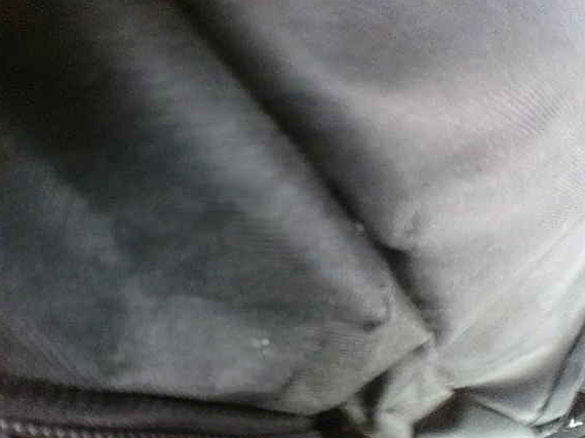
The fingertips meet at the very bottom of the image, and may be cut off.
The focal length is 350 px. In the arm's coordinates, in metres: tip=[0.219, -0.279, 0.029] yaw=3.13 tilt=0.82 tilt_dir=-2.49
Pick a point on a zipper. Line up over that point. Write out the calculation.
Zipper: at (185, 434)
Spot straight below the gripper: (255, 419)
Offset right in the image ≈ -0.024 m
Offset up in the image ≈ 0.003 m
Image right, in the arm's axes = (cos(yaw), sin(yaw)) = (cos(3.13), sin(3.13)) = (-1.000, 0.012)
Image up, in the arm's axes = (-sin(yaw), cos(yaw)) = (-0.012, -1.000)
Move = offset right × image right + offset up × image up = -0.024 × (-1.000, 0.012) + 0.003 × (-0.012, -1.000) = (0.024, -0.003) m
Target = tip + move = (0.219, -0.279) + (0.024, -0.003) = (0.243, -0.282) m
Distance to move = √(0.024² + (-0.003)²) = 0.024 m
Already lined up (within 0.02 m)? 0.024 ≥ 0.02, so no
